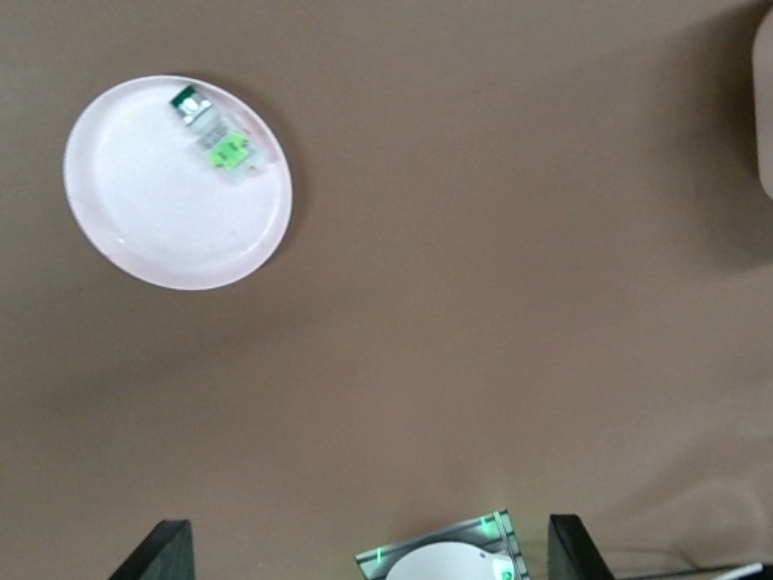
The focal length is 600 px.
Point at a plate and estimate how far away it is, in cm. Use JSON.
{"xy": [185, 225], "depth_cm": 53.5}
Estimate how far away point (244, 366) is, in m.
0.602
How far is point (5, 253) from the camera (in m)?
0.532
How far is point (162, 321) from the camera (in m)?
0.573
